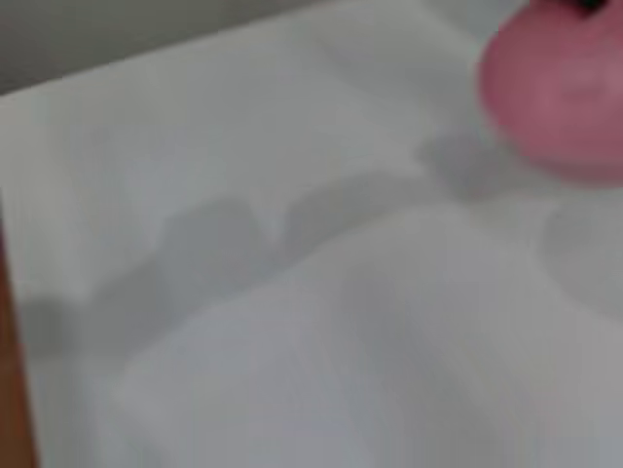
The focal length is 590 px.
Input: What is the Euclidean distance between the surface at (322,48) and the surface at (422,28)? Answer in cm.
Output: around 13.0 centimetres
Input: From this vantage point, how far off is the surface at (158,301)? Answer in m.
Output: around 0.479 metres
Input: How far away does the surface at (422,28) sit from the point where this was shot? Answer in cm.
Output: around 74.3 centimetres
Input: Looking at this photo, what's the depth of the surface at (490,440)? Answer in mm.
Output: around 383 millimetres
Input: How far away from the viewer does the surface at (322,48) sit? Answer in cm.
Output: around 72.7 centimetres
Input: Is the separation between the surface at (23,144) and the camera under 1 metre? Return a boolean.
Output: true
